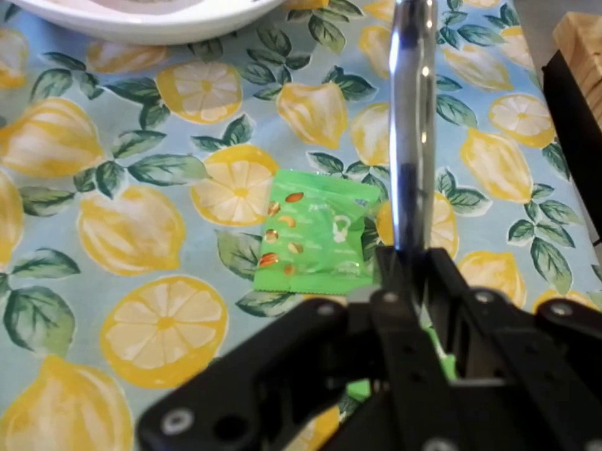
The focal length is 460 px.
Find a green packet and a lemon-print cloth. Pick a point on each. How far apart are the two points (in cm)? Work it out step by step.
Green packet: pixel (321, 204), depth: about 35.3 cm
Lemon-print cloth: pixel (115, 149), depth: about 36.7 cm
Offset across the image: about 17.0 cm
Depth offset = 36.7 - 35.3 = 1.4 cm
Straight-line distance = sqrt(offset across the image^2 + depth offset^2) = sqrt(17.0^2 + 1.4^2) = 17.1 cm
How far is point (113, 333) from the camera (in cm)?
30.0
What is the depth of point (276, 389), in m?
0.097
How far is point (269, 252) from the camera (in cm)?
34.4
